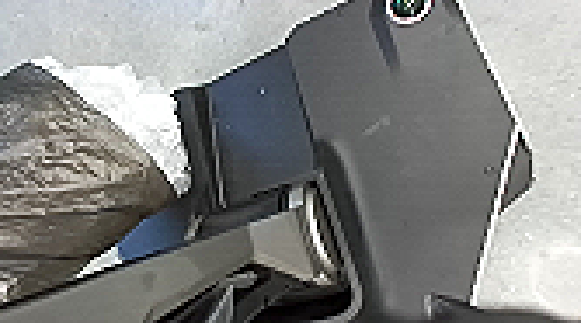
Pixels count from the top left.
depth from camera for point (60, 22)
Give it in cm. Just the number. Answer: 96.0
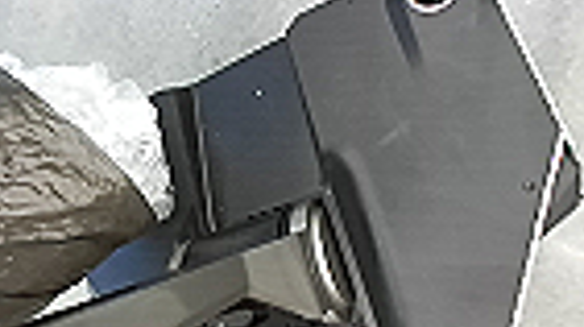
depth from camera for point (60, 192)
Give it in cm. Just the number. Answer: 36.6
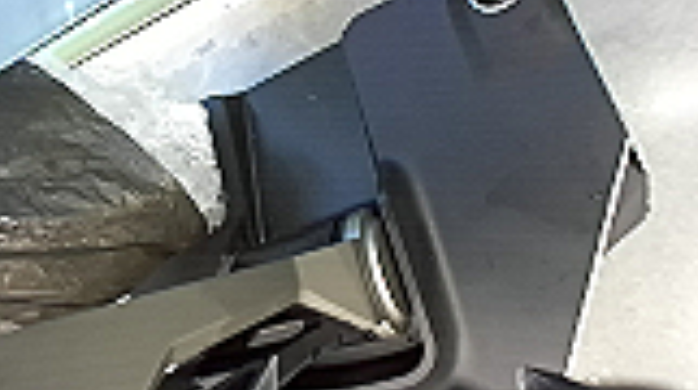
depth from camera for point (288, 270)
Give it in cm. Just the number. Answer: 23.8
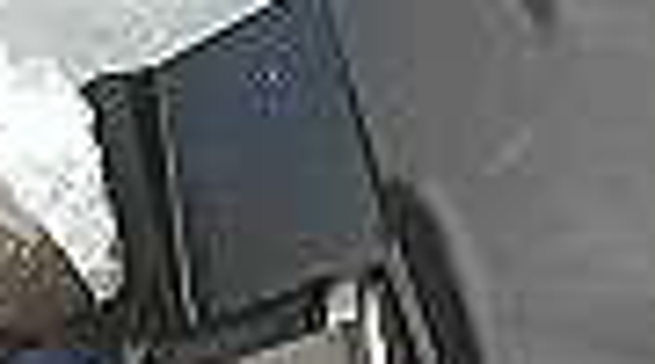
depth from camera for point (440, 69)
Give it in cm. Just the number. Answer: 43.1
